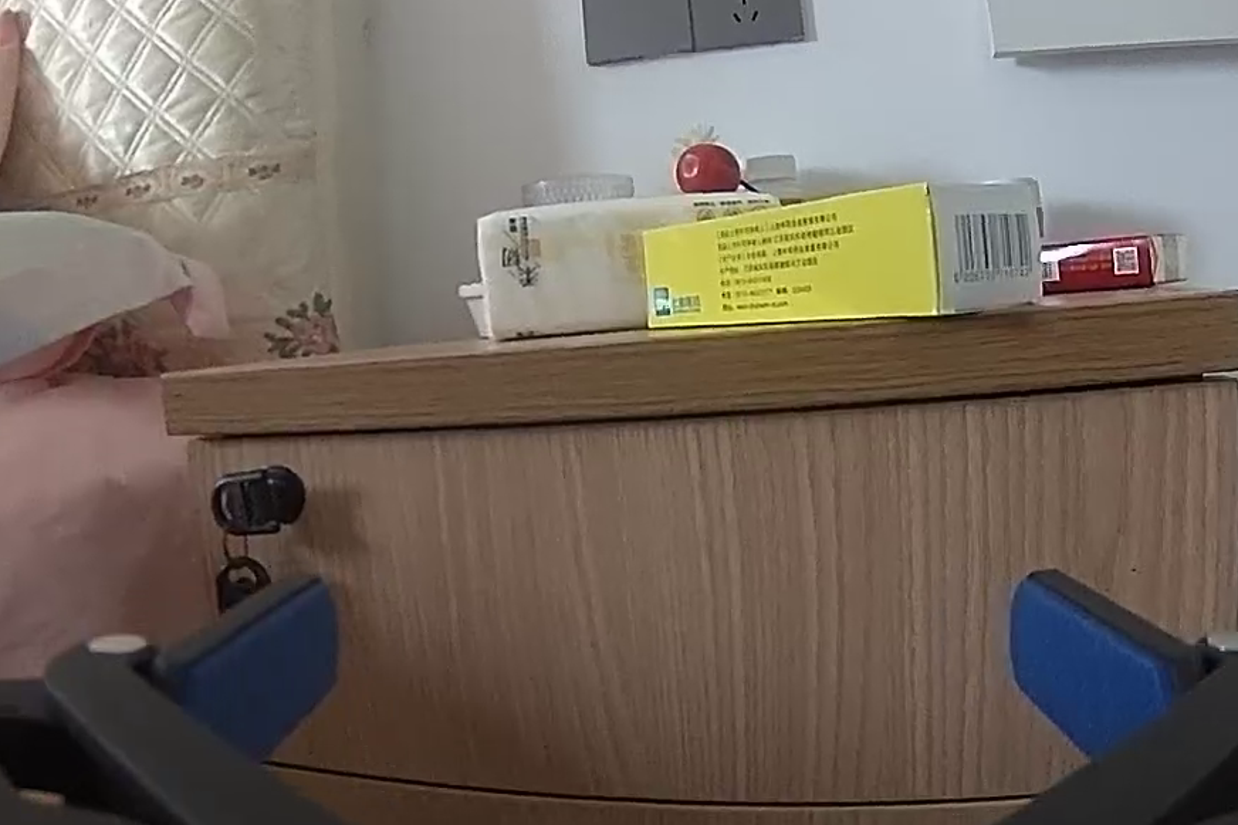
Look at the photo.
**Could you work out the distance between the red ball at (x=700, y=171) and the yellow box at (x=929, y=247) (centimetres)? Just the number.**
22.5

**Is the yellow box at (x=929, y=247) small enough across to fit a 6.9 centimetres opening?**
yes

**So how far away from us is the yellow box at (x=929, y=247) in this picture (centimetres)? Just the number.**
30.3

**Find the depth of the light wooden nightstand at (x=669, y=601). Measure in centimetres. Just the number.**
35.1

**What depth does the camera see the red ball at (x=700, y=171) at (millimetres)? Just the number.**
512

